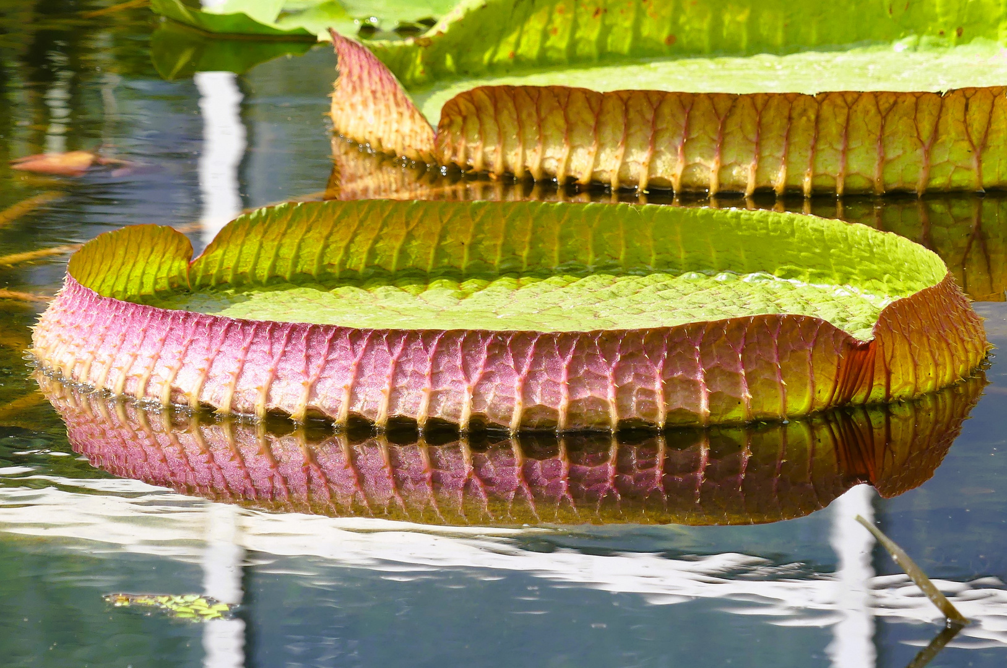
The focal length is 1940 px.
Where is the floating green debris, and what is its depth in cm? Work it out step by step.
Location: (175, 605)
Endpoints: (102, 597), (233, 611)
Span in pixels = √((233 - 102)² + (611 - 597)²) = 132 px
True span ≈ 14.5 cm
Depth = focal length · true span / span in pixels = 1940 · 14.5 / 132 = 213.1 cm
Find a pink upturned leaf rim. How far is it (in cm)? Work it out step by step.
Location: (504, 355)
Endpoints: (39, 320), (977, 320)
Span in pixels = 977 - 39 = 938 px
True span ≈ 129.1 cm
Depth = focal length · true span / span in pixels = 1940 · 129.1 / 938 = 267.0 cm
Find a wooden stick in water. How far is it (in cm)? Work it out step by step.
Location: (916, 576)
Endpoints: (859, 515), (963, 625)
Span in pixels = √((963 - 859)² + (625 - 515)²) = 151 px
True span ≈ 16.6 cm
Depth = focal length · true span / span in pixels = 1940 · 16.6 / 151 = 213.3 cm
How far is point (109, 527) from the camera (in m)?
2.327
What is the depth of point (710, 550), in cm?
226.6
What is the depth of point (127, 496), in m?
2.416
